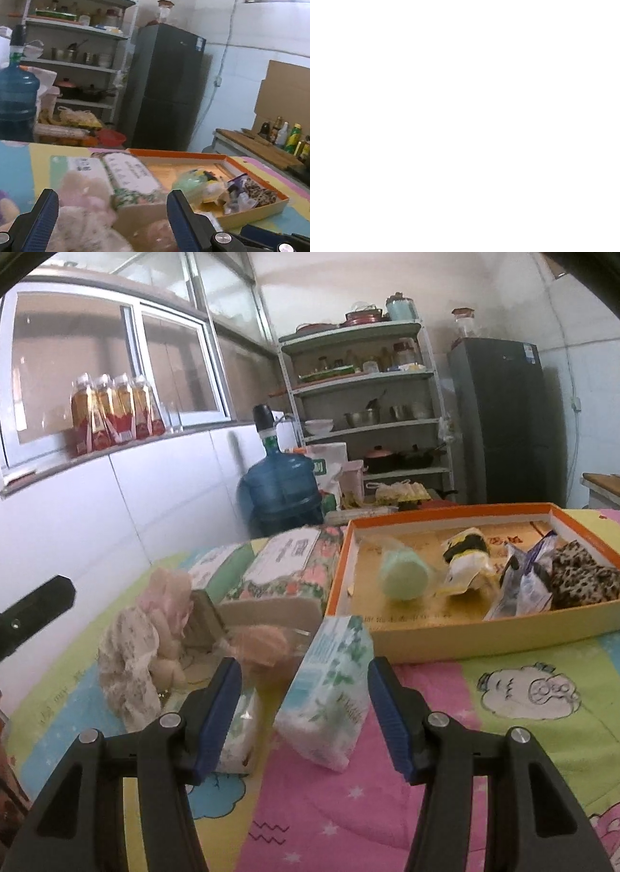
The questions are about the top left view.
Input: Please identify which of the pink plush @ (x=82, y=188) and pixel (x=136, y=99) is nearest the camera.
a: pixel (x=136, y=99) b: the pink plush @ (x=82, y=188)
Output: b
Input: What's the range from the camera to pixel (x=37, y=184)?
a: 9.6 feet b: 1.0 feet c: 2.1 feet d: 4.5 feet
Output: b
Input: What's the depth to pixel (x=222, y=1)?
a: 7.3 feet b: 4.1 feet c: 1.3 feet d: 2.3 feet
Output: a
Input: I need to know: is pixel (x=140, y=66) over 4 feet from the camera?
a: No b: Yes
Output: b
